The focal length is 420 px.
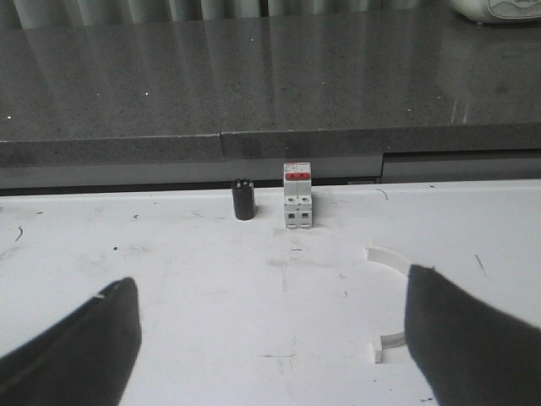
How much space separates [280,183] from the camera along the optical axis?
2.067 ft

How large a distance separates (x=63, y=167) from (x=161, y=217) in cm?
17.4

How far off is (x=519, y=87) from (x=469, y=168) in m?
0.149

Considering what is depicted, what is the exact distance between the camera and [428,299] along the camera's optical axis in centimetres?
10.3

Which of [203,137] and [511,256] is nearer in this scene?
[511,256]

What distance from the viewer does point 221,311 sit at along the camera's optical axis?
44.6 centimetres

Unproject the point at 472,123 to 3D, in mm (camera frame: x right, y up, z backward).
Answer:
(264, 89, -542)

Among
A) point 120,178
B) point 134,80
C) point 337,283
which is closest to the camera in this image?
point 337,283

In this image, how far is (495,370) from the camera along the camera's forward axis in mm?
76

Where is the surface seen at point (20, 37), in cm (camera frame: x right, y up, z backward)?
(-61.7, 38.8, -104.7)

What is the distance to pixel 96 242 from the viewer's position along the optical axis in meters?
0.551

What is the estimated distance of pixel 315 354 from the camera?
39.8cm

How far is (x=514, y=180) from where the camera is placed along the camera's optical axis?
592 mm

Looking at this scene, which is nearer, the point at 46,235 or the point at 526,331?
the point at 526,331

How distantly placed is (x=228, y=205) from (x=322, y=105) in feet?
0.664

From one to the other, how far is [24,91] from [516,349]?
84.9 cm

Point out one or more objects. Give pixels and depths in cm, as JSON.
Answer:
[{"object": "breaker", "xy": [297, 195], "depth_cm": 52.8}, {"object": "cylinder", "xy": [243, 199], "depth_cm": 54.7}]

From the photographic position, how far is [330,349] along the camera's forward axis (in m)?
0.401
